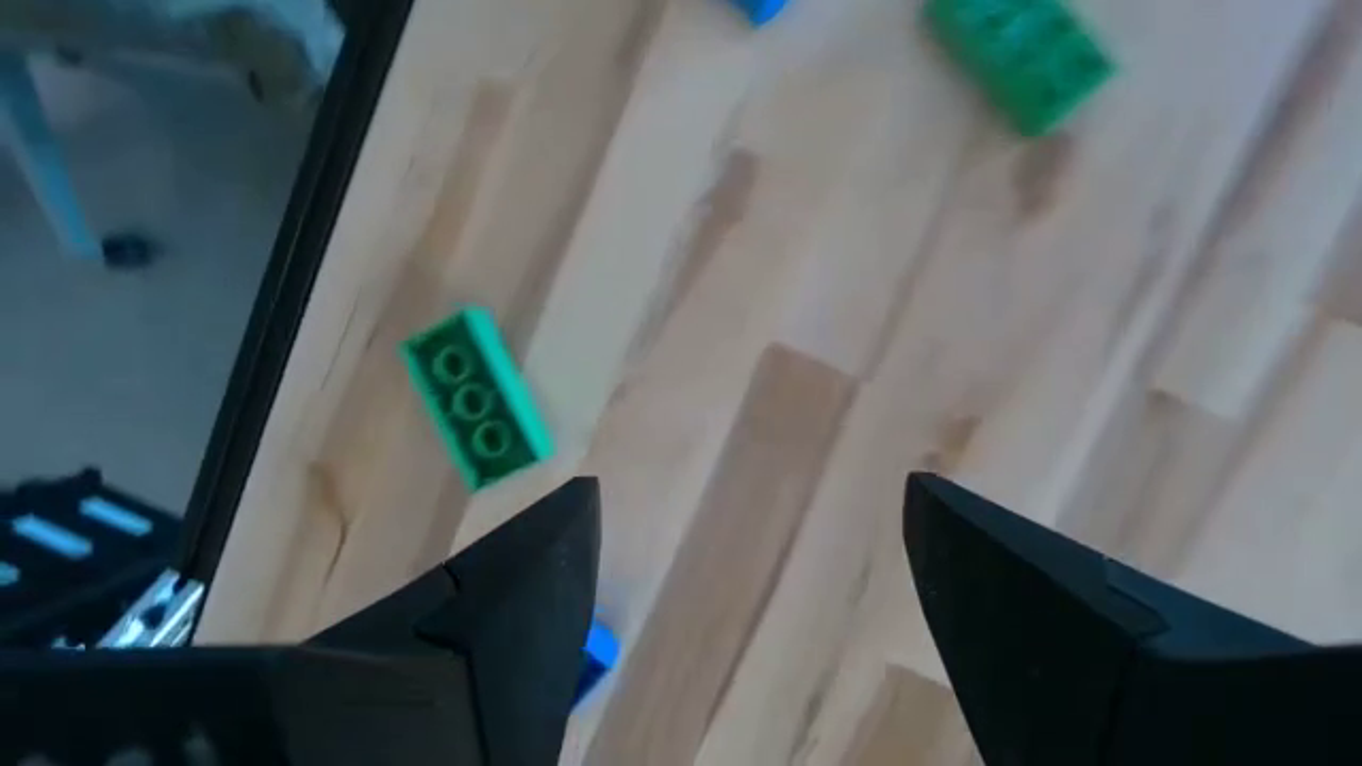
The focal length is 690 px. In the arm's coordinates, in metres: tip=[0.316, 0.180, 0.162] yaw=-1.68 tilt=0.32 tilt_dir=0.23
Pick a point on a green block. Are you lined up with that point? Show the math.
Green block: pixel (479, 398)
Spot straight below the gripper: (767, 405)
Offset right in the image ≈ -0.111 m
Offset up in the image ≈ 0.003 m
Image right, in the arm's axes = (cos(yaw), sin(yaw)) = (cos(-1.68), sin(-1.68)) = (-0.109, -0.994)
Image up, in the arm's axes = (-sin(yaw), cos(yaw)) = (0.994, -0.109)
Move = offset right × image right + offset up × image up = -0.111 × (-0.109, -0.994) + 0.003 × (0.994, -0.109) = (0.015, 0.110) m
Target = tip + move = (0.316, 0.180) + (0.015, 0.110) = (0.331, 0.290) m
Distance to move = √(0.015² + 0.110²) = 0.111 m
Lined up (within 0.02 m)? 0.111 ≥ 0.02, so no
